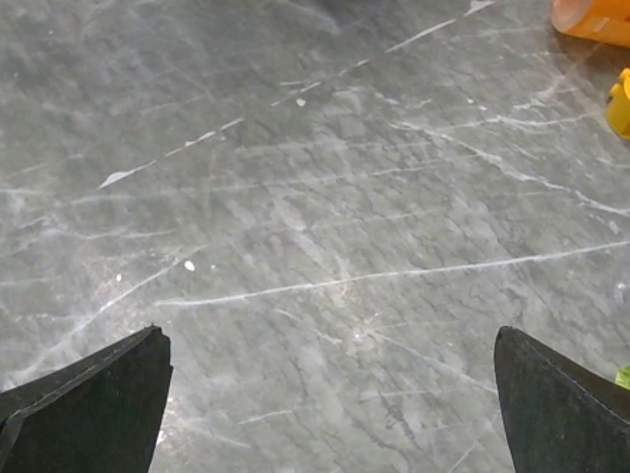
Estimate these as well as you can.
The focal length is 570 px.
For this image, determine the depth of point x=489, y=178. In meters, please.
0.380
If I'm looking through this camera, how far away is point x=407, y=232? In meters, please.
0.368
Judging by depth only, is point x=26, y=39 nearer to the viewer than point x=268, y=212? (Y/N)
N
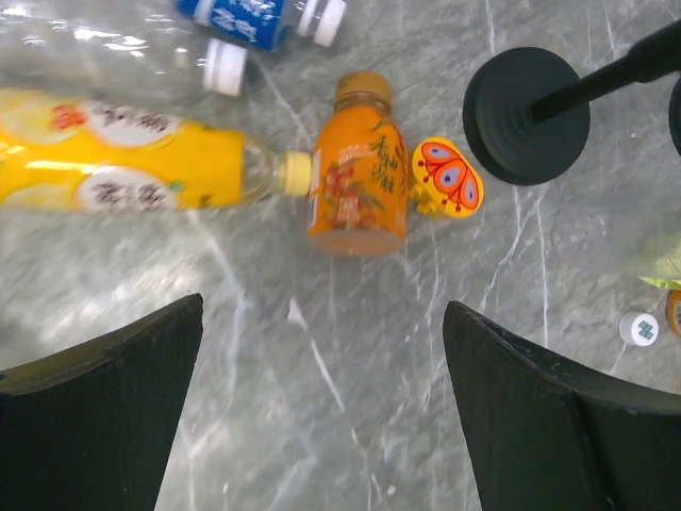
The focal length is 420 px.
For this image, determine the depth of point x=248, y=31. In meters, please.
0.255
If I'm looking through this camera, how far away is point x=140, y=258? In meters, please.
0.285
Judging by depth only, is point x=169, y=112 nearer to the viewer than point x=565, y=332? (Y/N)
Y
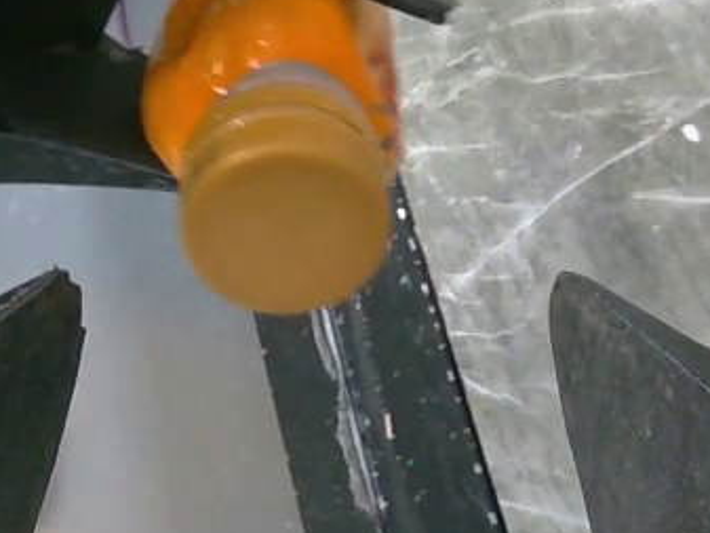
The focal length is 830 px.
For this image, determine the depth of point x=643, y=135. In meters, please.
0.321
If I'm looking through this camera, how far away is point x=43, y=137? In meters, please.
0.182
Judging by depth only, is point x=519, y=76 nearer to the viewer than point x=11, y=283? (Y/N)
Y
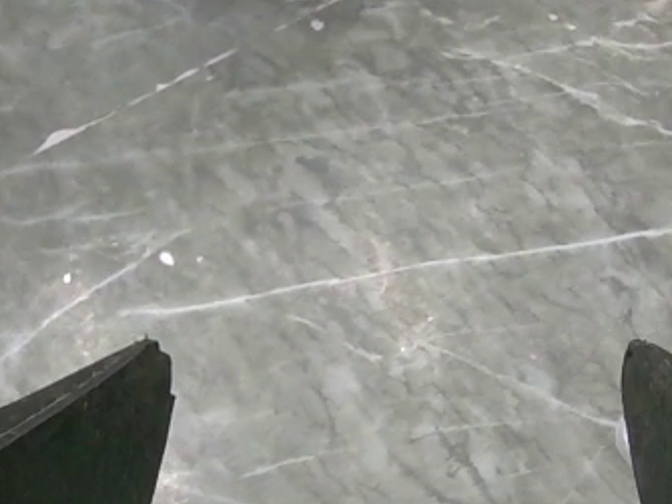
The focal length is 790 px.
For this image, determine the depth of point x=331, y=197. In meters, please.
0.375
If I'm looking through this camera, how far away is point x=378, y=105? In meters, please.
0.390
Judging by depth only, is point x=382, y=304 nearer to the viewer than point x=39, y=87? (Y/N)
Y
